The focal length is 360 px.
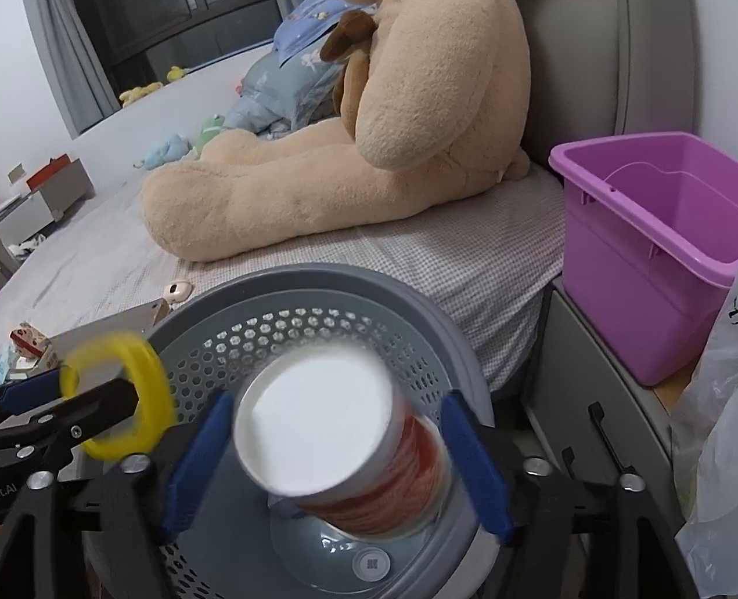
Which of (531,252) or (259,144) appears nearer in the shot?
(531,252)

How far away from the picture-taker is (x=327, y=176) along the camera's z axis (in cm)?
48.5

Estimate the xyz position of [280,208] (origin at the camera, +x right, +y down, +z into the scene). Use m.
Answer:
(-0.131, -0.137, 0.512)

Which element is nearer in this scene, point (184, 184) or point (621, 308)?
point (621, 308)

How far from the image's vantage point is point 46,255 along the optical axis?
0.99m

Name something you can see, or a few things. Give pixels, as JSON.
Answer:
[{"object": "paper cup", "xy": [338, 435]}, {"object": "purple plastic bin", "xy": [674, 239]}]

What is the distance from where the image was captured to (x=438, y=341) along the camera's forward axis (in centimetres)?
19.3

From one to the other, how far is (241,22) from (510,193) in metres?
2.33

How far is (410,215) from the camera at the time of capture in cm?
52.4

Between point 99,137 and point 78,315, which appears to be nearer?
point 78,315

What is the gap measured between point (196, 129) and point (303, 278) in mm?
1686

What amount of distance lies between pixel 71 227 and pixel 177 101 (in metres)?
0.80

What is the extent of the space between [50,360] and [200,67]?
6.340ft

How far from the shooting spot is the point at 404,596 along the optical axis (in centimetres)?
9.9

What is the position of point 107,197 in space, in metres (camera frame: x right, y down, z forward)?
(-1.248, -0.503, 1.329)

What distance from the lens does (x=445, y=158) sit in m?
0.44

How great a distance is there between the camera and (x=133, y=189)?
124.2cm

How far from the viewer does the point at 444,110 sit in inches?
12.22
